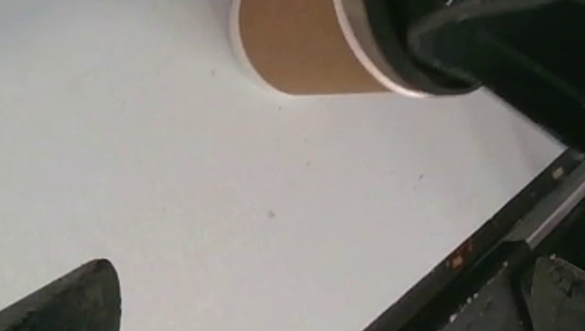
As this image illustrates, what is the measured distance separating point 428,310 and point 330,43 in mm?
214

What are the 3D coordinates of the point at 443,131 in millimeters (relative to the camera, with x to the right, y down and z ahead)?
(98, -22, 453)

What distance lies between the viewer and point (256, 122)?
0.359 m

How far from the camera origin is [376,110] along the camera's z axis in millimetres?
414

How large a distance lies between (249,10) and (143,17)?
5.0 cm

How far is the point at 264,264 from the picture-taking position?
355 mm

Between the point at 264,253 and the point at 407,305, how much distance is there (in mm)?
114

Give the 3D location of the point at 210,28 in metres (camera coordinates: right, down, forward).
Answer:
(-0.039, -0.066, 0.345)

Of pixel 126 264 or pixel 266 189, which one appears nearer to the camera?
pixel 126 264

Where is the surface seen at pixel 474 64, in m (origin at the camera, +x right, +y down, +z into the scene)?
(0.062, -0.034, 0.239)

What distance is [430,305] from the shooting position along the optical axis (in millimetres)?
436

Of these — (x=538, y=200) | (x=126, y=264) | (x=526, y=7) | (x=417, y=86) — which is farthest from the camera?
(x=538, y=200)

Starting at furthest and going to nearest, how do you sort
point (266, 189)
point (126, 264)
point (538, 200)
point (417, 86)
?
1. point (538, 200)
2. point (266, 189)
3. point (126, 264)
4. point (417, 86)

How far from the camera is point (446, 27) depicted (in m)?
0.236

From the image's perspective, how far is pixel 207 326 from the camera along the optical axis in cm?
33.2

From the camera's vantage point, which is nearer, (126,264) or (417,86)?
(417,86)

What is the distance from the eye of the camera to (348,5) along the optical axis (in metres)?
0.267

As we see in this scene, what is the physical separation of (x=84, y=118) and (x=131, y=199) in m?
0.040

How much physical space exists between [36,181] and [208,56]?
10.2 cm

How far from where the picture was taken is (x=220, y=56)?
1.139 ft

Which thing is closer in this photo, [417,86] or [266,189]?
[417,86]

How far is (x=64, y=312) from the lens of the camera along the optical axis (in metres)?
0.120
